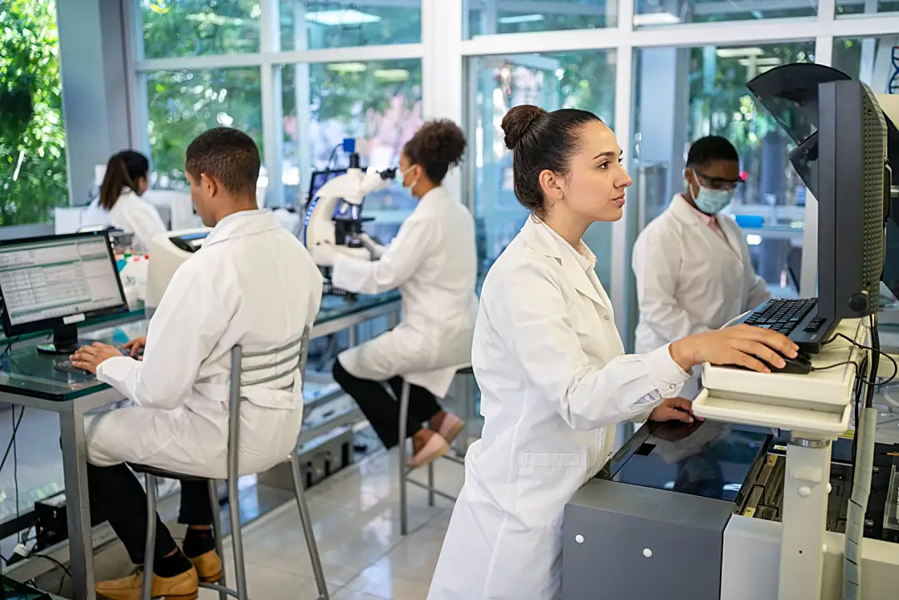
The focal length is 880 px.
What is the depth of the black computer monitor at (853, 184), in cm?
102.6
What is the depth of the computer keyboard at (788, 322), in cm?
128.5
